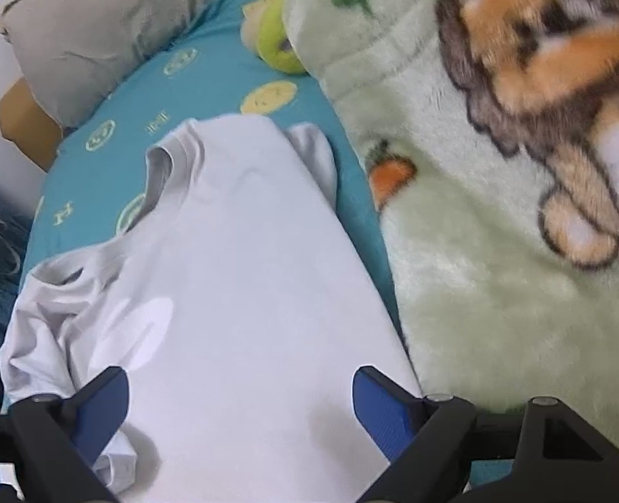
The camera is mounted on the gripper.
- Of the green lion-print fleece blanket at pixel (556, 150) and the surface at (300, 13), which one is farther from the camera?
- The surface at (300, 13)
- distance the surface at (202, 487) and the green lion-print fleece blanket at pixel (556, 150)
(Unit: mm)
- 249 mm
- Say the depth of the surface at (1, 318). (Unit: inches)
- 34.4 in
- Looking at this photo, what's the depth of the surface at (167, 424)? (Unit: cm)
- 28.6 cm
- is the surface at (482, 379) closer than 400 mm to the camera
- Yes
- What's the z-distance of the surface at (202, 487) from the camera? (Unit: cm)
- 24.5 cm
